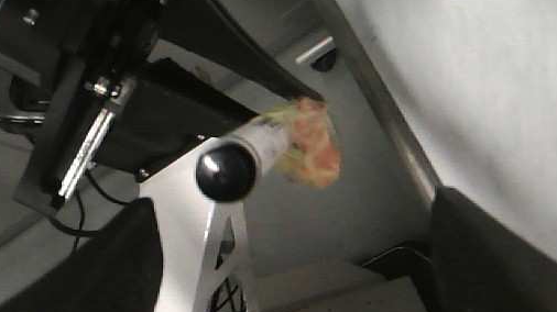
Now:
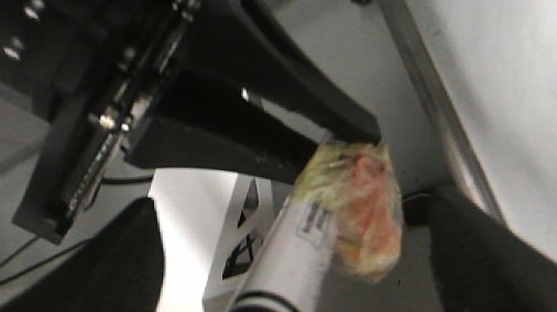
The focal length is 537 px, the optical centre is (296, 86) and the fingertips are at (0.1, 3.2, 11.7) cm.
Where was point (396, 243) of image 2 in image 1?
[336, 161]
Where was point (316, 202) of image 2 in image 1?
[269, 117]
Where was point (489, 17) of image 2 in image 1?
[408, 12]
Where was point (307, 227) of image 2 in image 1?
[262, 124]
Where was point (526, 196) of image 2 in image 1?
[454, 155]
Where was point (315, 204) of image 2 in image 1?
[268, 118]
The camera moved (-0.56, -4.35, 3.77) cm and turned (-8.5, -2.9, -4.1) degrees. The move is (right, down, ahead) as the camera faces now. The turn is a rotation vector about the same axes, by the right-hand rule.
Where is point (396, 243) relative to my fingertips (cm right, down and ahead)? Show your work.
Same point in image 1: (336, 161)
Lens distortion: small
Corrected for the turn = (336, 161) rotated by (8.5, 2.9, 4.1) degrees = (360, 85)
Parallax in y = 85 − 243 = -158 px
Pixels from centre = 85 − 86 = -1 px
Depth = (focal length × move down − pixels from centre × move ahead) / parallax = (537 × (-4.35) − (-1) × 3.77) / (-158) = (-2335.95 − (-3.77)) / (-158) = -2332.18 / (-158) = 14.8 cm
Right of the camera = (x − centre x) × depth / focal length = (396 − 296) × 14.8 / 537 = 2.8 cm
Down from the camera = (y − centre y) × depth / focal length = (243 − 86) × 14.8 / 537 = 4.3 cm
Offset = (right, down, depth) − fingertips = (2.8, 4.3, 14.8) − (0.1, 3.2, 11.7) = (2.7, 1.1, 3.1) cm
If I closed now, would that point be between the fingertips? no
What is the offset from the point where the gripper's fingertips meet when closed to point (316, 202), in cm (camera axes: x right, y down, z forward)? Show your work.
Same point in image 1: (269, 117)
Lens distortion: small
Corrected for the turn = (269, 117) rotated by (8.5, 2.9, 4.1) degrees = (297, 36)
Parallax in y = 36 − 202 = -166 px
Pixels from centre = 36 − 86 = -50 px
Depth = (focal length × move down − pixels from centre × move ahead) / parallax = (537 × (-4.35) − (-50) × 3.77) / (-166) = (-2335.95 − (-188.5)) / (-166) = -2147.45 / (-166) = 12.9 cm
Right of the camera = (x − centre x) × depth / focal length = (316 − 296) × 12.9 / 537 = 0.5 cm
Down from the camera = (y − centre y) × depth / focal length = (202 − 86) × 12.9 / 537 = 2.8 cm
Offset = (right, down, depth) − fingertips = (0.5, 2.8, 12.9) − (0.1, 3.2, 11.7) = (0.4, -0.4, 1.2) cm
If I closed now, would that point be between the fingertips? maybe
